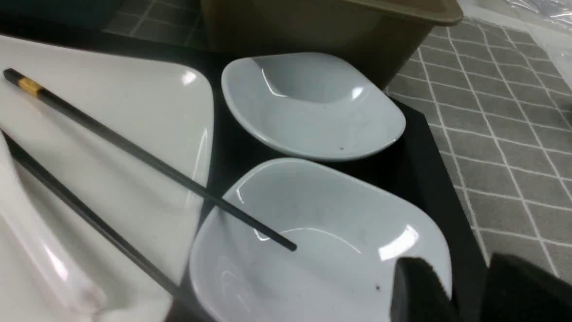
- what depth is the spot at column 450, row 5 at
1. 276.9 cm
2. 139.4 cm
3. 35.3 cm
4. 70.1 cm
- 3. 35.3 cm
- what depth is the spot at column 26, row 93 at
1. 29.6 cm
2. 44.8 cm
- 1. 29.6 cm
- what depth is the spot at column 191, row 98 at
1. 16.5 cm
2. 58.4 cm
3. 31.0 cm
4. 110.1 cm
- 3. 31.0 cm
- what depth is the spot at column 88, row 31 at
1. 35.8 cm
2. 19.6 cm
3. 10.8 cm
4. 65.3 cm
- 1. 35.8 cm
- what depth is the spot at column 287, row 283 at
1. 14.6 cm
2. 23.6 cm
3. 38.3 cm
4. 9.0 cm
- 2. 23.6 cm
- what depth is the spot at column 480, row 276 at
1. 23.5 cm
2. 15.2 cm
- 1. 23.5 cm
